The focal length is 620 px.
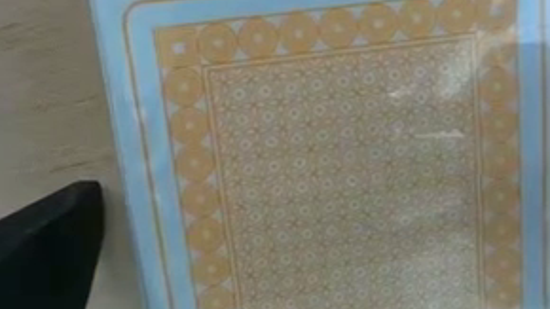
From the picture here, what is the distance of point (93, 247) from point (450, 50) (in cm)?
6.5

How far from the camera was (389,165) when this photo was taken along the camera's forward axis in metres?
0.09

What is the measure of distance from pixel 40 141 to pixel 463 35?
70 millimetres

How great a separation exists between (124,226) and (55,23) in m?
0.04

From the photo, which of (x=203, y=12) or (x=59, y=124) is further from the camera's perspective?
(x=59, y=124)

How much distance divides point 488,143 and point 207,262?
44 mm

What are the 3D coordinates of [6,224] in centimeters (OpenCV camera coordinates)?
(-3.8, 1.0, 8.7)

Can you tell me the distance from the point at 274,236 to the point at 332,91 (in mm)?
23

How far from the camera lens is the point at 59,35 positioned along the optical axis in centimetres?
9.7

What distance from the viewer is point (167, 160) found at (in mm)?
87

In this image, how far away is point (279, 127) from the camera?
87 millimetres

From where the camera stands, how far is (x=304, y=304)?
9.5 centimetres

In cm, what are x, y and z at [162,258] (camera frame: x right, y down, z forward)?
(-1.7, 1.5, 9.2)

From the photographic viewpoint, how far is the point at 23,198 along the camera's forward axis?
10.6 centimetres

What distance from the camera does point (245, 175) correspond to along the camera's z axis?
88 millimetres

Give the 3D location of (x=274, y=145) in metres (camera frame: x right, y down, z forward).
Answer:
(0.000, -0.001, 0.087)

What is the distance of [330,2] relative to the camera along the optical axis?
8.1cm

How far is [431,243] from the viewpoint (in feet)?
0.30

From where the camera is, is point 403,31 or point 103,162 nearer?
point 403,31
